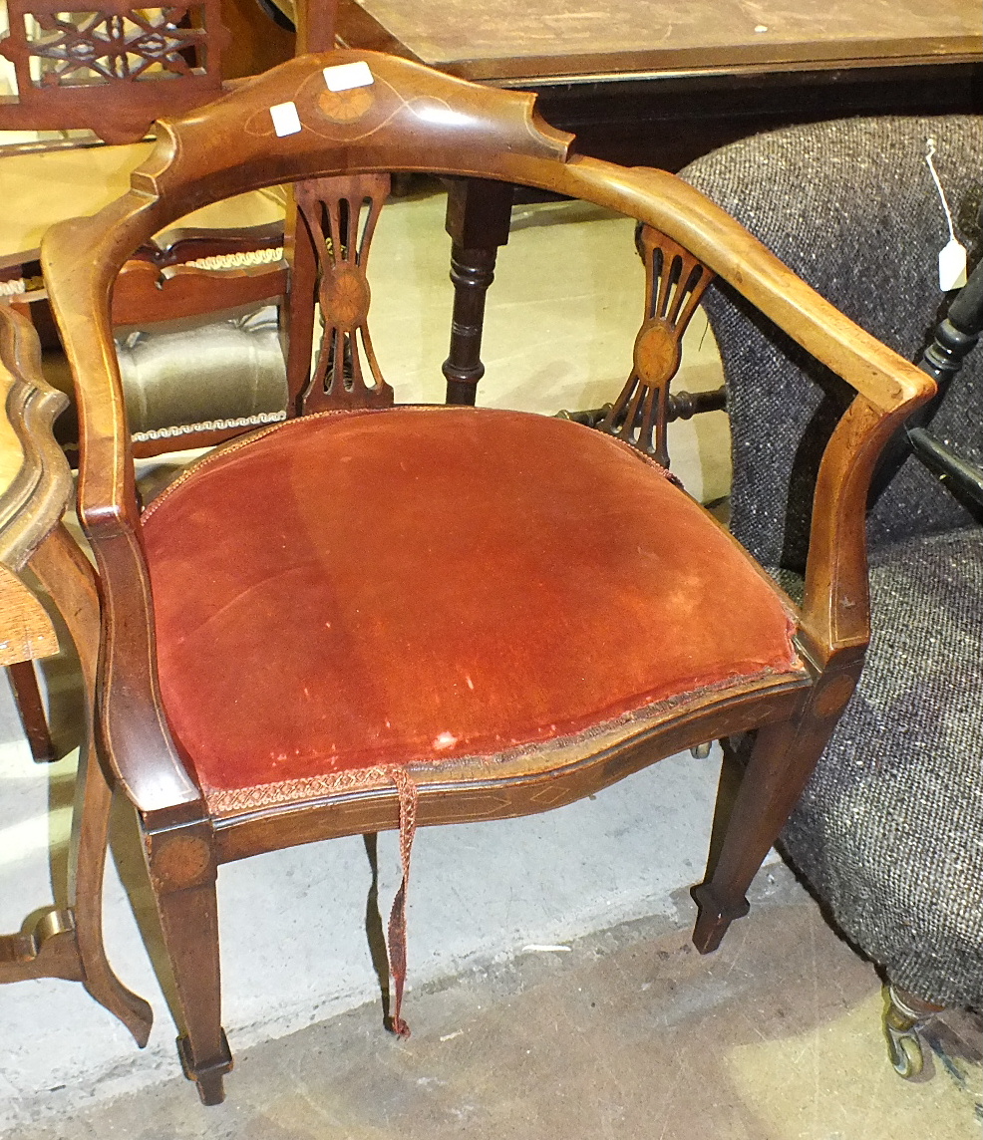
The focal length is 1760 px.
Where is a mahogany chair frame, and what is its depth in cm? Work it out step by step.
Pixel: (513, 785)
Endpoints: (378, 60), (697, 945)
Apparent size = sqrt((697 - 378)^2 + (945 - 60)^2) = 941 px
True size ≈ 75.3 cm
Distance = focal length * true size / apparent size = 1760 * 75.3 / 941 = 140.8 cm
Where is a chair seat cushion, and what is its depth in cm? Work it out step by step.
Pixel: (436, 594)
Endpoints: (158, 617), (760, 571)
Apparent size = sqrt((760 - 158)^2 + (617 - 571)^2) = 604 px
True size ≈ 47.5 cm
Distance = focal length * true size / apparent size = 1760 * 47.5 / 604 = 138.4 cm
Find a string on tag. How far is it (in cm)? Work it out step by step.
Pixel: (953, 244)
Endpoints: (929, 138), (956, 287)
Apparent size = sqrt((956 - 929)^2 + (287 - 138)^2) = 151 px
True size ≈ 13.6 cm
Distance = focal length * true size / apparent size = 1760 * 13.6 / 151 = 158.5 cm
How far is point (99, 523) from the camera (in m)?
1.163
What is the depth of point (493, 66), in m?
1.639
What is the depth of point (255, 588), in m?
1.358
